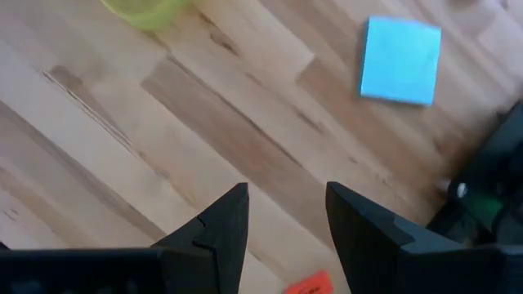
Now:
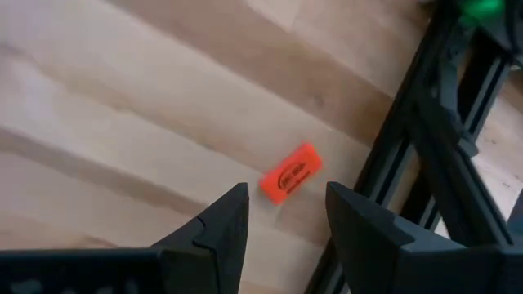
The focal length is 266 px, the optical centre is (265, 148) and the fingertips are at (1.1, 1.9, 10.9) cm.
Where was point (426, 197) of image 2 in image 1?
out of view
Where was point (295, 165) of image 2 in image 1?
[312, 286]
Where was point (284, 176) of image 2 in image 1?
[303, 292]
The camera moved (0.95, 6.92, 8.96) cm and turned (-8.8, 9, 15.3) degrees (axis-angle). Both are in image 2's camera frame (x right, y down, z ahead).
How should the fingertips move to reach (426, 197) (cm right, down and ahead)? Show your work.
Match in image 1: out of view, so can't triangulate
Depth by eye ≈ 22.2 cm
Right of the camera ≈ 13.6 cm
Down from the camera ≈ 4.1 cm
Offset = (right, down, depth) − fingertips = (13.6, 4.1, 22.2) − (1.1, 1.9, 10.9) = (12.5, 2.2, 11.3) cm
Would the fingertips close on that exact spot? no
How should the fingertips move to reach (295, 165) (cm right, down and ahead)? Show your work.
Match in image 1: (312, 286)
Lens distortion: small
Without the rotation = (312, 286) rotated by (8.8, -9, -15.3) degrees = (295, 225)
Shift in y = 225 − 165 = 60 px
Pixels from centre = 225 − 148 = 77 px
Depth = (focal length × move down − pixels from centre × move ahead) ÷ shift = (266 × 6.92 − 77 × 8.96) ÷ 60 = (1840.72 − 689.92) ÷ 60 = 1150.8 ÷ 60 = 19.2 cm
Right of the camera = (x − centre x) × depth ÷ focal length = (295 − 265) × 19.2 ÷ 266 = 2.2 cm
Down from the camera = (y − centre y) × depth ÷ focal length = (165 − 148) × 19.2 ÷ 266 = 1.2 cm
Offset = (right, down, depth) − fingertips = (2.2, 1.2, 19.2) − (1.1, 1.9, 10.9) = (1.1, -0.7, 8.3) cm
Would the fingertips close on that exact spot? no
